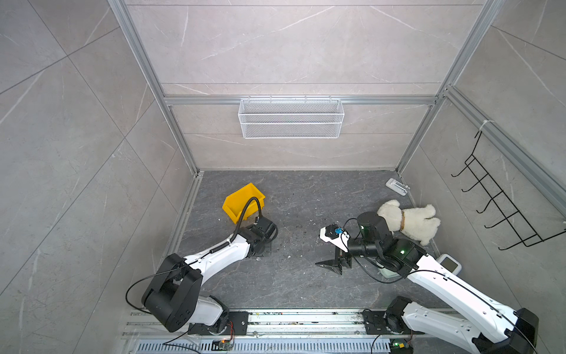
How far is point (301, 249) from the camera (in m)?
0.931
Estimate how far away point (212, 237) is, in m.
0.965
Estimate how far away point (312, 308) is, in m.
0.790
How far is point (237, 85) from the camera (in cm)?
89.9
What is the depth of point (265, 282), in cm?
84.4
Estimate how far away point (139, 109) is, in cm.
81.7
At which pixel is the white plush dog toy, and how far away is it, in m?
(416, 223), 0.913 m
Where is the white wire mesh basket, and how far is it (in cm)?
(271, 120), 102.9 cm
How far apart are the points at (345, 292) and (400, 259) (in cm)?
39.0
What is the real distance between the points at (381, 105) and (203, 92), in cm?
79.1
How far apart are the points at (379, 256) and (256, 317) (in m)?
0.500
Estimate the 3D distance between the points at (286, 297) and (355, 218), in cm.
43.3
